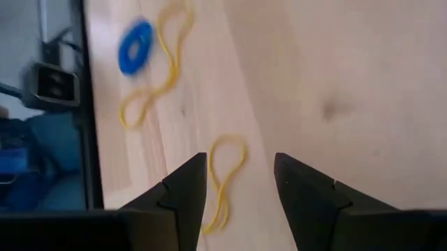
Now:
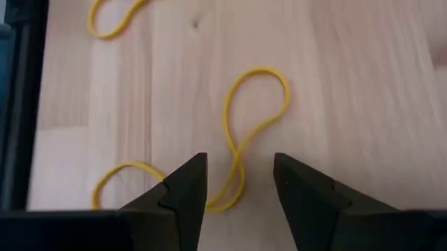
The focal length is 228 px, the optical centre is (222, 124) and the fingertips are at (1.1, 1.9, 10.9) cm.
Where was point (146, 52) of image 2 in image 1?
[157, 135]
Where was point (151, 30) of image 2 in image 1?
[157, 119]
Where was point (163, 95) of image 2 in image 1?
[172, 162]
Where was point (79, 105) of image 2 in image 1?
[125, 175]
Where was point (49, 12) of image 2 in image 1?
[96, 116]
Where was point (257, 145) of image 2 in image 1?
[232, 184]
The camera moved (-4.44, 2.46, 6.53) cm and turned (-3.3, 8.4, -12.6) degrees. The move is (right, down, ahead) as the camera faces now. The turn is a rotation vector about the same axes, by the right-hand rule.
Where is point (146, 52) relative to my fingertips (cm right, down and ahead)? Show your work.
Same point in image 1: (157, 135)
Lens distortion: small
Corrected for the turn = (157, 135) rotated by (3.3, -8.4, 12.6) degrees = (120, 103)
Disparity in y = 103 - 52 = 51 px
Pixels from centre = 103 - 124 = -21 px
Depth = (focal length * move down - pixels from centre * move ahead) / disparity = (228 * 2.46 - (-21) * 6.53) / 51 = (560.88 - (-137.13)) / 51 = 698.01 / 51 = 13.7 cm
Right of the camera = (x - centre x) * depth / focal length = (146 - 222) * 13.7 / 228 = -4.6 cm
Down from the camera = (y - centre y) * depth / focal length = (52 - 124) * 13.7 / 228 = -4.3 cm
Offset = (right, down, depth) - fingertips = (-4.6, -4.3, 13.7) - (1.1, 1.9, 10.9) = (-5.7, -6.2, 2.8) cm
Between the fingers? no
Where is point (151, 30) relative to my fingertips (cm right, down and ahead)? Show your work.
Same point in image 1: (157, 119)
Lens distortion: small
Corrected for the turn = (157, 119) rotated by (3.3, -8.4, 12.6) degrees = (123, 87)
Disparity in y = 87 - 30 = 57 px
Pixels from centre = 87 - 124 = -37 px
Depth = (focal length * move down - pixels from centre * move ahead) / disparity = (228 * 2.46 - (-37) * 6.53) / 57 = (560.88 - (-241.61)) / 57 = 802.49 / 57 = 14.1 cm
Right of the camera = (x - centre x) * depth / focal length = (151 - 222) * 14.1 / 228 = -4.4 cm
Down from the camera = (y - centre y) * depth / focal length = (30 - 124) * 14.1 / 228 = -5.8 cm
Offset = (right, down, depth) - fingertips = (-4.4, -5.8, 14.1) - (1.1, 1.9, 10.9) = (-5.5, -7.7, 3.2) cm
Between the fingers? no
